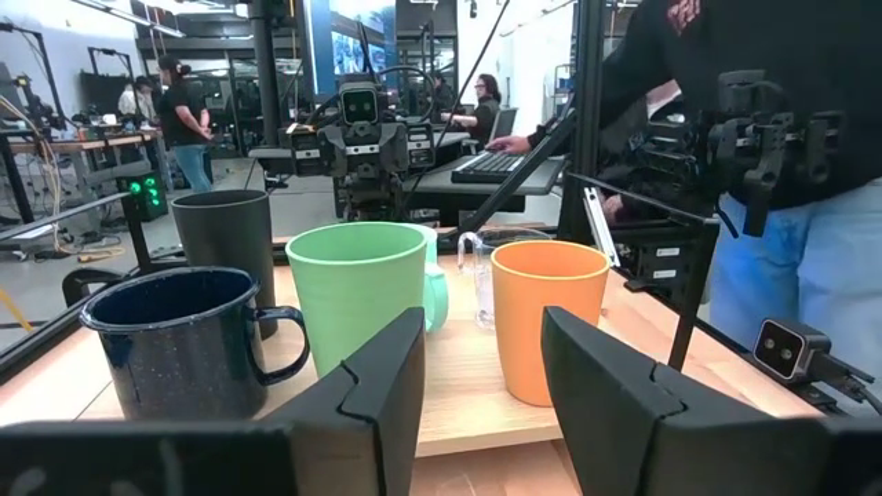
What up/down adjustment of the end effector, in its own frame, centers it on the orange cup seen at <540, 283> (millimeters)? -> It's 53 mm down.
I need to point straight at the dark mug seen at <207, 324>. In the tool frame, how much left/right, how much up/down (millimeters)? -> It's 148 mm to the left and 72 mm down in the gripper's frame.
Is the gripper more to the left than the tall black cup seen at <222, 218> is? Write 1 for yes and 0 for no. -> 0
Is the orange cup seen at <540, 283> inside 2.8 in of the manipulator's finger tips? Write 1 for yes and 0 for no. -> 0
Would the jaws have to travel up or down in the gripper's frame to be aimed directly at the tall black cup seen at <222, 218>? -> Move the gripper down.
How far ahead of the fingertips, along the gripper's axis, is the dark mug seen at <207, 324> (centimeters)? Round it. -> It's 13 cm.
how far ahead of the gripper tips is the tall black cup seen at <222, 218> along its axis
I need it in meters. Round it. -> I'd say 0.24 m.
